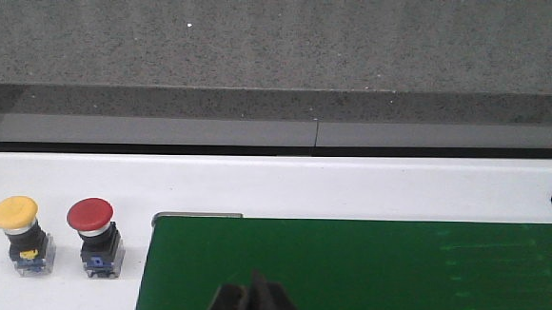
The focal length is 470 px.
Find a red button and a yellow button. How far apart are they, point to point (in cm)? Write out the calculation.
Red button: at (89, 214), depth: about 40.6 cm
Yellow button: at (13, 213), depth: about 40.7 cm
Gap across the image: about 6.5 cm
Depth gap = 40.7 - 40.6 = 0.1 cm
Distance = sqrt(gap across the image^2 + depth gap^2) = sqrt(6.5^2 + 0.1^2) = 6.5 cm
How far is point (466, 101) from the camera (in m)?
0.52
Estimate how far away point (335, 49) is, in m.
0.57
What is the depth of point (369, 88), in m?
0.51
